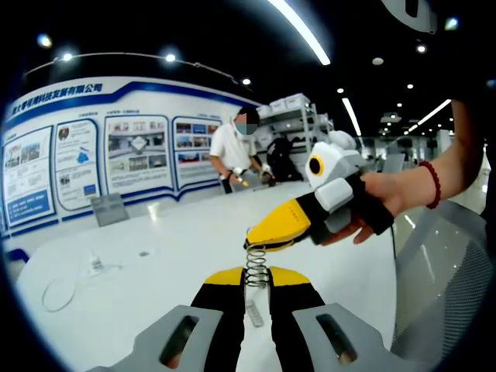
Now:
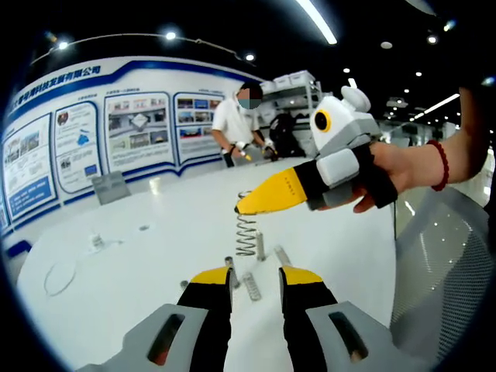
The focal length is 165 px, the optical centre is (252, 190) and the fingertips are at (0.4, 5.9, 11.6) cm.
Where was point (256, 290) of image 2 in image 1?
[259, 317]
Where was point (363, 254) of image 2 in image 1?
[363, 275]
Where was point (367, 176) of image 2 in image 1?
[362, 206]
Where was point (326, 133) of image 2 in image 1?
[320, 176]
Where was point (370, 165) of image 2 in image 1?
[363, 192]
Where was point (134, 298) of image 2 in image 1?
[136, 322]
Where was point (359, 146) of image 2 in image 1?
[351, 175]
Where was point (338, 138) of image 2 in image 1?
[330, 175]
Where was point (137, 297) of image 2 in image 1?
[139, 322]
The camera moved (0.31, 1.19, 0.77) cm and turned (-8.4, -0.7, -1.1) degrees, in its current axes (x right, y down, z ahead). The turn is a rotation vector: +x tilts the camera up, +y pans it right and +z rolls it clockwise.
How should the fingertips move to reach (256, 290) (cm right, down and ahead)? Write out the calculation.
Match in image 1: (259, 317)
Lens distortion: too large to triangulate
Depth by eye ≈ 21.0 cm
Right of the camera ≈ 0.6 cm
Down from the camera ≈ 14.8 cm
From the fingertips = (right, down, depth) − fingertips = (0.6, 14.8, 21.0) − (0.4, 5.9, 11.6) = (0.2, 8.9, 9.4) cm
If I closed now, would that point be between the fingertips? no
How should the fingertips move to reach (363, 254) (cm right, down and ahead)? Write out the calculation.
Match in image 1: (363, 275)
Lens distortion: too large to triangulate
Depth by eye ≈ 24.6 cm
Right of the camera ≈ 21.2 cm
Down from the camera ≈ 12.4 cm
From the fingertips = (right, down, depth) − fingertips = (21.2, 12.4, 24.6) − (0.4, 5.9, 11.6) = (20.8, 6.5, 13.0) cm
If I closed now, would that point be between the fingertips? no
